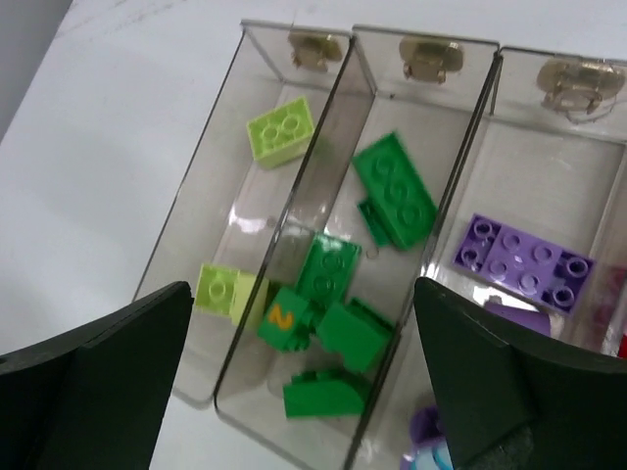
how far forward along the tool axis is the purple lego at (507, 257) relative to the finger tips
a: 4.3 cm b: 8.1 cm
a: 4.3 cm
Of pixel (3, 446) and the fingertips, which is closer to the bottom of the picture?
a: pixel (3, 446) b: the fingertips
a: pixel (3, 446)
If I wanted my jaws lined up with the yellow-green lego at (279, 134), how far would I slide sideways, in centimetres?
left by 1.9 cm
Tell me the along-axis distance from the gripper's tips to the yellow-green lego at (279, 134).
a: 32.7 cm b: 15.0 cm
b: 15.0 cm
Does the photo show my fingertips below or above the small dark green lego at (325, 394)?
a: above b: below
a: above
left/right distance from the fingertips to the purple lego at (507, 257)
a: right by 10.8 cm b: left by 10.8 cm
a: right by 10.8 cm
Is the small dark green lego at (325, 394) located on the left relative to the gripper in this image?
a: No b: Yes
a: No
